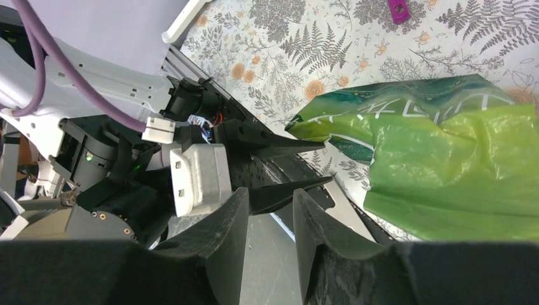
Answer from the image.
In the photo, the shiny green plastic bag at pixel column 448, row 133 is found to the right of the gripper.
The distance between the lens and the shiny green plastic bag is 216 mm.
